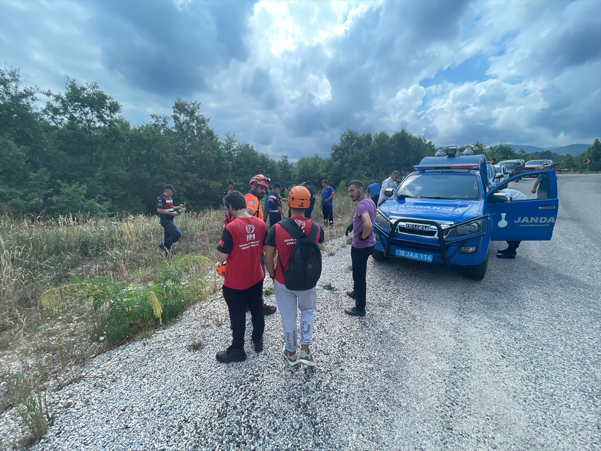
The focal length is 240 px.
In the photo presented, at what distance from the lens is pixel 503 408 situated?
209 cm

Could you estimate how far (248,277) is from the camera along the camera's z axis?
2520 mm

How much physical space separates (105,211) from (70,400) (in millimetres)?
16443

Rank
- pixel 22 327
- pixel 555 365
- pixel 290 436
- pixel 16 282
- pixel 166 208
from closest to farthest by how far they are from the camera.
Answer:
pixel 290 436 → pixel 555 365 → pixel 22 327 → pixel 16 282 → pixel 166 208

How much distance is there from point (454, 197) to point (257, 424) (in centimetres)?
505

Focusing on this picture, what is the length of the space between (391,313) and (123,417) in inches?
126

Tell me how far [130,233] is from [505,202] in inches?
372

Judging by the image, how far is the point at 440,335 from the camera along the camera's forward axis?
3.05 metres

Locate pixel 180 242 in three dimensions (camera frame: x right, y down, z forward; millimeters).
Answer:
(-3723, 534, 7473)

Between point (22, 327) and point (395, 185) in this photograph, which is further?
point (395, 185)

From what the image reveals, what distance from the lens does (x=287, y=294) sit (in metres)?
2.48

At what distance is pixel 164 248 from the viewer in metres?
6.45

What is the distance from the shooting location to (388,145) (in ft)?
131

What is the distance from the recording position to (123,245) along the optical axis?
6715mm

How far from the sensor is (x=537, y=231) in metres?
4.72

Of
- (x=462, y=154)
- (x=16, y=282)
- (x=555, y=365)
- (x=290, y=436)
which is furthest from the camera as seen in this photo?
(x=462, y=154)

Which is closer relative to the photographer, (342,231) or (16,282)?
(16,282)

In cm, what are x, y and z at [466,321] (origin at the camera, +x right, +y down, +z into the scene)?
(228, 132, 332)

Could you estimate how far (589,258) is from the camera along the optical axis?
17.3 ft

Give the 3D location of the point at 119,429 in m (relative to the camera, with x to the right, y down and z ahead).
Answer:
(-1.45, 1.64, 1.95)

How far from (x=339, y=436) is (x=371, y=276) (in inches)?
126

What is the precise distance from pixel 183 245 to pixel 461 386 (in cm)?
721
